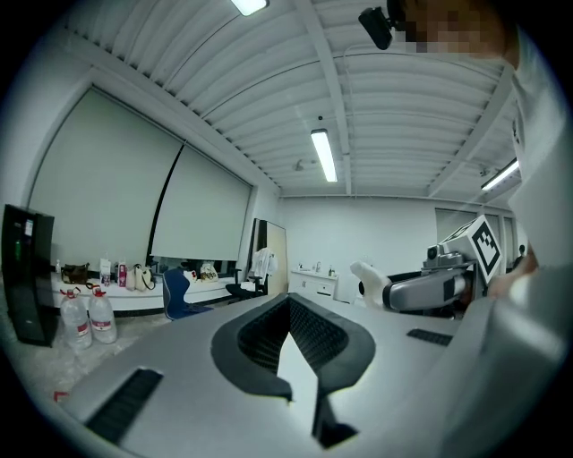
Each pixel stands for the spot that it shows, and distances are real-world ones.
The distance separating point [257, 167] and point [221, 224] is roughly 155 centimetres.
In camera coordinates, point [257, 167] has a depth of 302 centimetres.
Measured from the camera, the farther of point [221, 224] and point [286, 213] is point [286, 213].
From the lens, point [390, 120] is about 123 centimetres away.
In the depth comparison of point [321, 242] and point [200, 219], the closer one is point [200, 219].
The estimated depth of point [325, 109] from the camera is 137 centimetres.
Point [390, 120] lies at a distance from point [200, 219] of about 332 centimetres.
